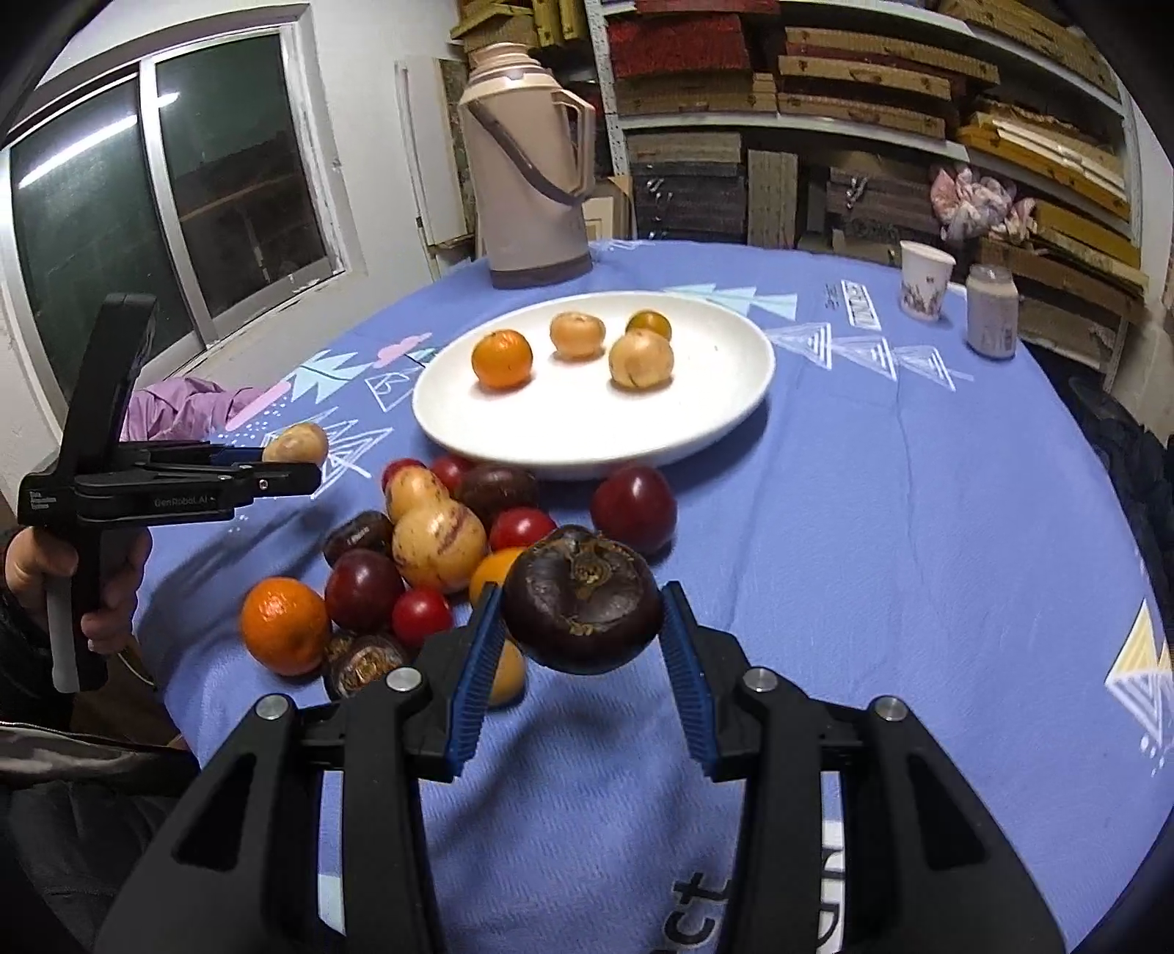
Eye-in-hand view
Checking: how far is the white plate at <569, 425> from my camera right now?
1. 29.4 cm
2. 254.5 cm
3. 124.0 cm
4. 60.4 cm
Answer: 1
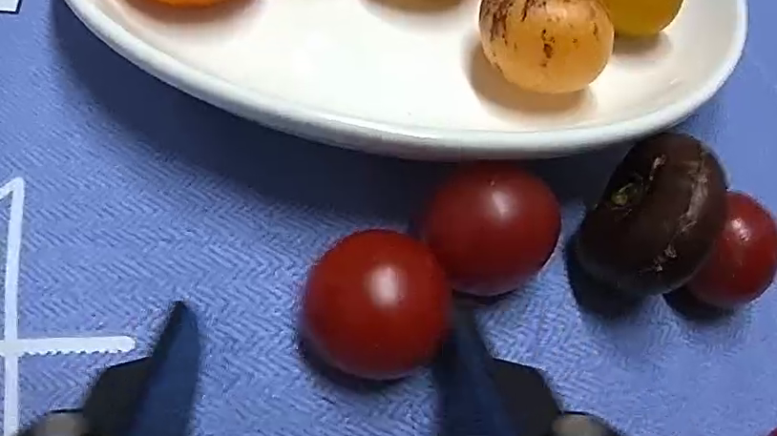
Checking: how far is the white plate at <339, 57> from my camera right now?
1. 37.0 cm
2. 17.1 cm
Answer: 2
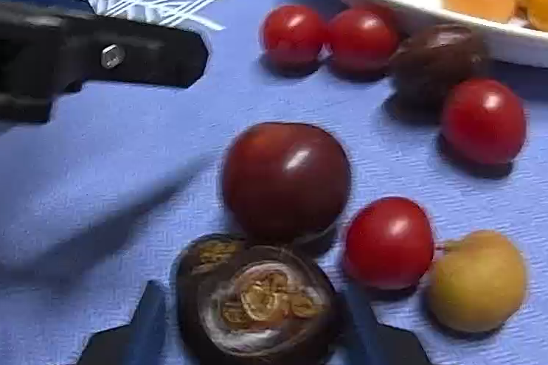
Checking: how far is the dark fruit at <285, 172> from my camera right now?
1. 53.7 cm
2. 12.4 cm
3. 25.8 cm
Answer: 2
